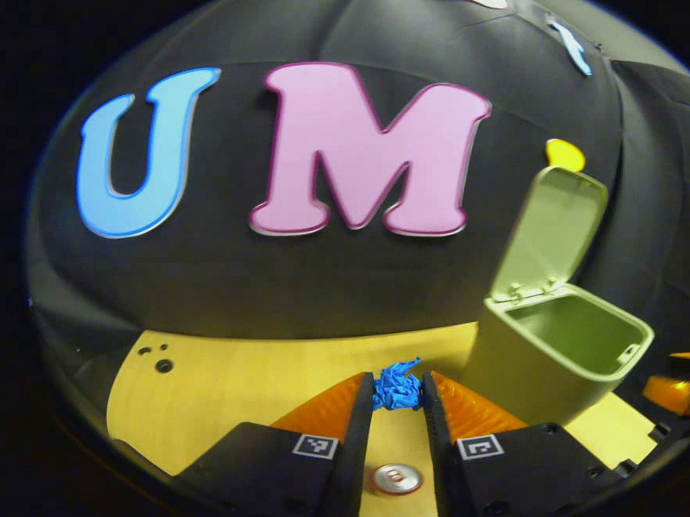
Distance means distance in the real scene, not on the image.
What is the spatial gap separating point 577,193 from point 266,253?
1.531 ft

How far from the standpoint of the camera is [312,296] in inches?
18.55

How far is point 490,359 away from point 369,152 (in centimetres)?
36.3

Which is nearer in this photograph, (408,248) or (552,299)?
(552,299)

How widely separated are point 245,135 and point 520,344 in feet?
1.503

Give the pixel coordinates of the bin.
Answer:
[559, 351]

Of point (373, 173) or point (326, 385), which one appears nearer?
point (373, 173)

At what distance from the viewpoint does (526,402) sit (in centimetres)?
16.8

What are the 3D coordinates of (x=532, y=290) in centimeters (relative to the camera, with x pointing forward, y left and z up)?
(27.9, -26.0, -5.1)

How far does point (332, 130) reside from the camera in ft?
1.064

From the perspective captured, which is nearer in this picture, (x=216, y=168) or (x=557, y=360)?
(x=557, y=360)

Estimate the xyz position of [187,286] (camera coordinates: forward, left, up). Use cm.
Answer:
(41.3, 30.6, -5.7)

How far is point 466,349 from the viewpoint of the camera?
520 millimetres

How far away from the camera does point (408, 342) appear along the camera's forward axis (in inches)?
22.32

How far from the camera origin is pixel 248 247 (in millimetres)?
398

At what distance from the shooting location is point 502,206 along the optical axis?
0.399m

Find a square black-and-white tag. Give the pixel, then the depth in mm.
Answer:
(315, 446), 59 mm

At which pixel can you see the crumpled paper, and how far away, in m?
(397, 385), 0.123 m

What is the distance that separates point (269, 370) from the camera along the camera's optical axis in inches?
18.60

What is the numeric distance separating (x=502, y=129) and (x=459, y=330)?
1.864 ft
